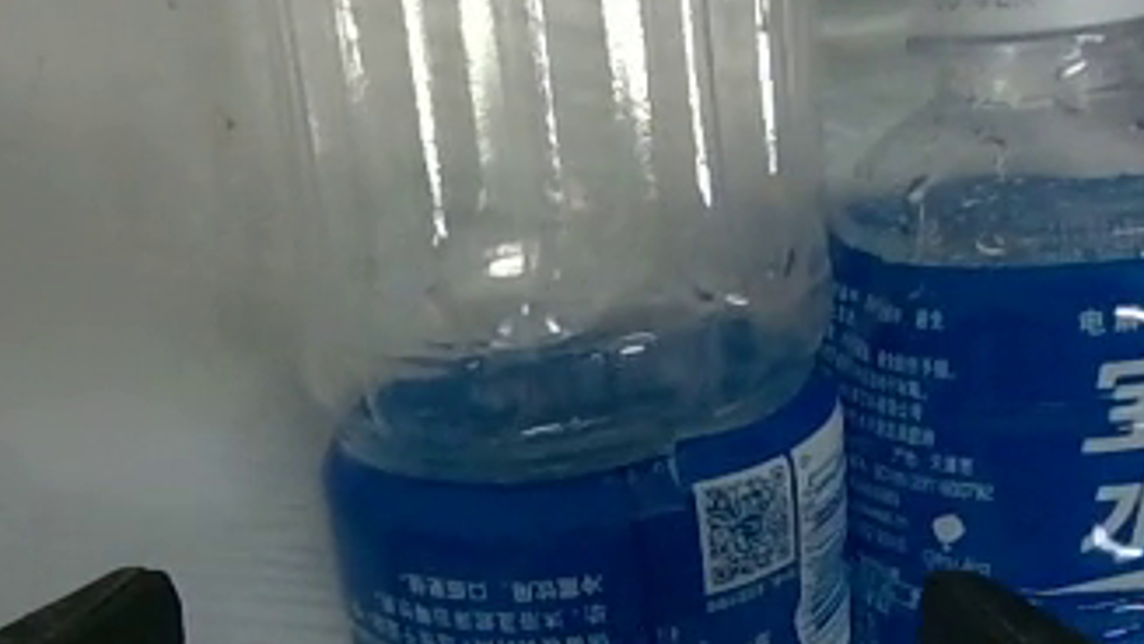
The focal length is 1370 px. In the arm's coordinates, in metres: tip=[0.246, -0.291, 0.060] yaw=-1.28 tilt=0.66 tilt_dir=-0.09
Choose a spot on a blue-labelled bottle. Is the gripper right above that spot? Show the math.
Blue-labelled bottle: pixel (561, 432)
Going straight down, the gripper lands at: (543, 599)
Offset right in the image ~ 0.002 m
Offset up in the image ~ 0.018 m
Image right, in the arm's axes = (cos(yaw), sin(yaw)) = (cos(-1.28), sin(-1.28)) = (0.287, -0.958)
Image up, in the arm's axes = (-sin(yaw), cos(yaw)) = (0.958, 0.287)
Move = offset right * image right + offset up * image up = 0.002 * (0.287, -0.958) + 0.018 * (0.958, 0.287) = (0.018, 0.003) m
Goal = tip + move = (0.246, -0.291) + (0.018, 0.003) = (0.264, -0.288) m
Length of the move = sqrt(0.018**2 + 0.003**2) = 0.018 m
Lined up (within 0.02 m)? 0.018 < 0.02, so yes
